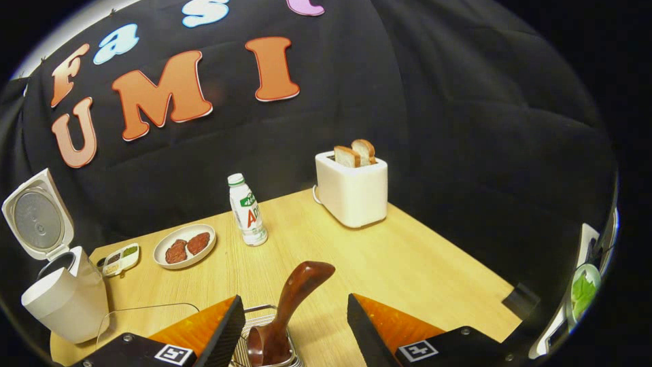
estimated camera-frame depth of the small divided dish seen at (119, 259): 17 inches
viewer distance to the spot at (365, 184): 18 inches
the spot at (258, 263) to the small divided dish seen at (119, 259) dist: 21 inches
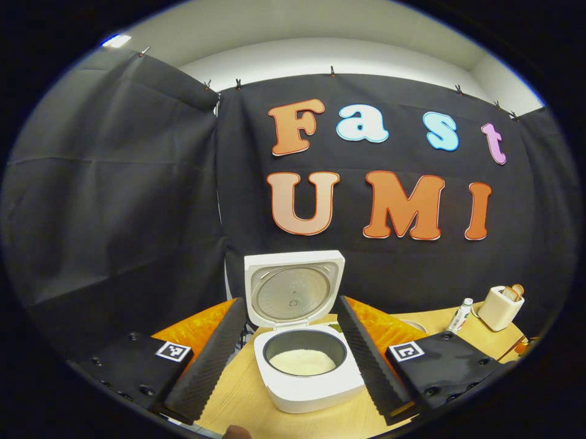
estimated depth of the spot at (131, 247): 19 inches
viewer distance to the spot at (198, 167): 32 inches
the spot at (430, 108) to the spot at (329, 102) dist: 21 inches
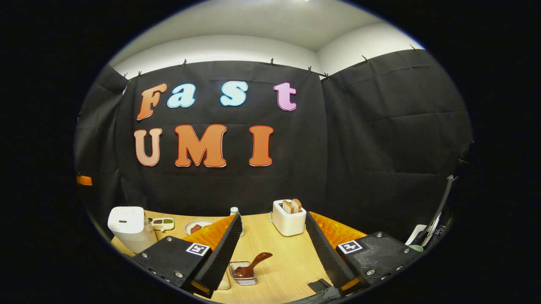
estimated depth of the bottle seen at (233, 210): 22 inches
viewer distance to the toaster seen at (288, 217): 22 inches
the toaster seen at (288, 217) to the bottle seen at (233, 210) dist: 10 inches
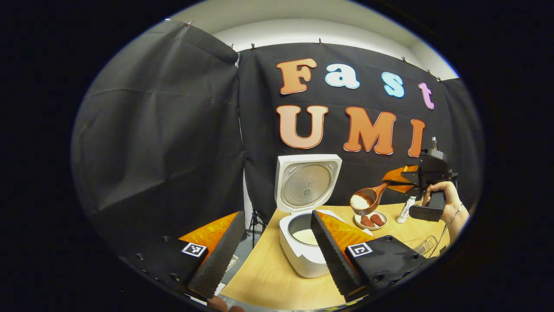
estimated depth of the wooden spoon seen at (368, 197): 11 inches
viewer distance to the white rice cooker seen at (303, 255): 10 inches
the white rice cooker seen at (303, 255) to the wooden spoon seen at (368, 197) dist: 9 inches
